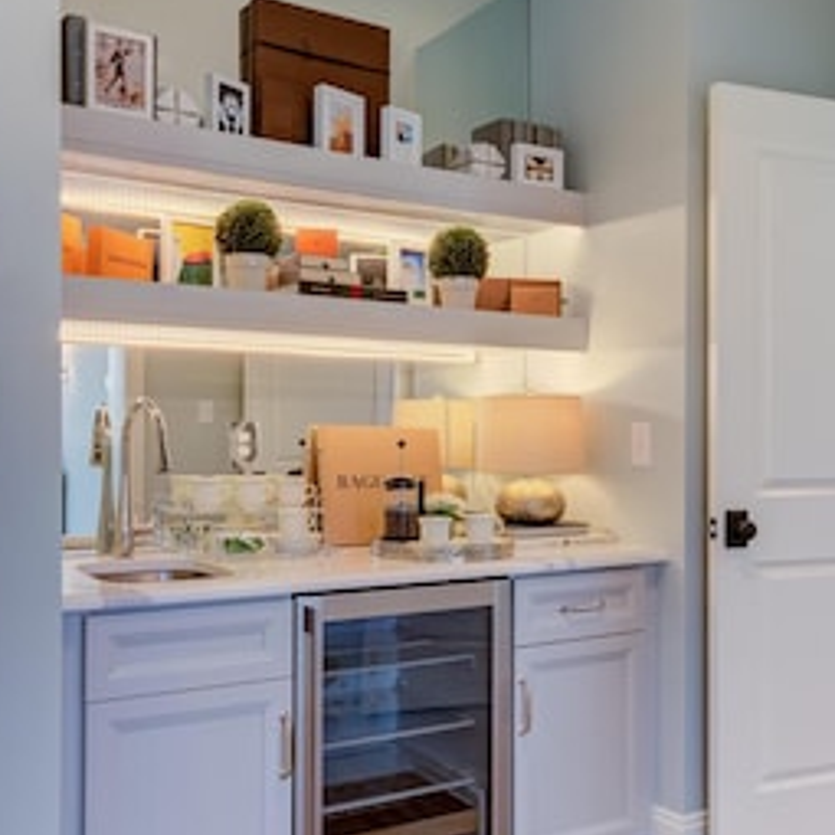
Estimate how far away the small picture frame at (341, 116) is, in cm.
264.3
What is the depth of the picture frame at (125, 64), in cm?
233.6
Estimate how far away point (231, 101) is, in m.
2.51
